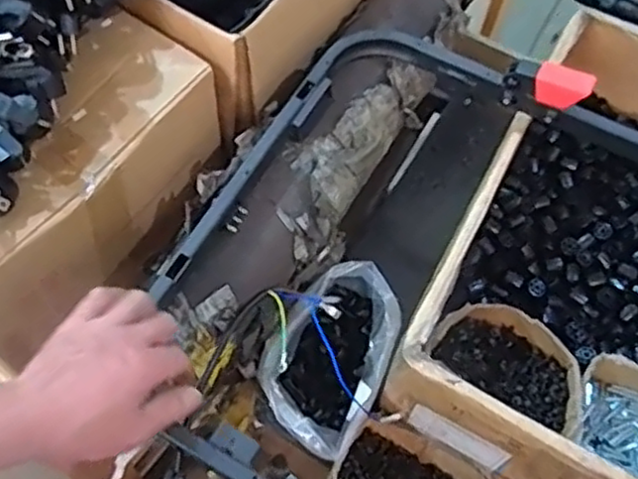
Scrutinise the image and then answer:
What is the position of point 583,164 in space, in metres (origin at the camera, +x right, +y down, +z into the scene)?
(0.342, -0.099, 0.921)

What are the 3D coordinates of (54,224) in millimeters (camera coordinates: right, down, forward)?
(-236, -13, 617)

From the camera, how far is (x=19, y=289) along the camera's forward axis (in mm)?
639

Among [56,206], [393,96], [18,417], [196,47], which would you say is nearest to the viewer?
[18,417]

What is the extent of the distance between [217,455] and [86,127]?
337 millimetres

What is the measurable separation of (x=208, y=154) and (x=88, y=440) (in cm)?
37.7

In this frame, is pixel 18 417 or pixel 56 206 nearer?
pixel 18 417

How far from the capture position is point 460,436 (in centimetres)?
71.2

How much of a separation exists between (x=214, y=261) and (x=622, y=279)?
508mm

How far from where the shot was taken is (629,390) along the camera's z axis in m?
0.795

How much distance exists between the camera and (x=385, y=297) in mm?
752

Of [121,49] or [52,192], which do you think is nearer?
[52,192]

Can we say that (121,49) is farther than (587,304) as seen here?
No

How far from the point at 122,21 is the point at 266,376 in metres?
0.405

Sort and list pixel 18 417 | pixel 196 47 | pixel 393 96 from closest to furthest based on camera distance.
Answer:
1. pixel 18 417
2. pixel 196 47
3. pixel 393 96

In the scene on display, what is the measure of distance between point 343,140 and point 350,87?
70 mm

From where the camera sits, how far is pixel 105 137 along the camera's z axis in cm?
66.2

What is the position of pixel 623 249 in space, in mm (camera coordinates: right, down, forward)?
(375, 12, 878)

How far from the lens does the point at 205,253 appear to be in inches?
25.53

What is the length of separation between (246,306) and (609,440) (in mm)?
421

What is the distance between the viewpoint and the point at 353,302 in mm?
812

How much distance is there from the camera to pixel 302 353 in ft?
2.603

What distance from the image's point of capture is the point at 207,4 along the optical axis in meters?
0.782
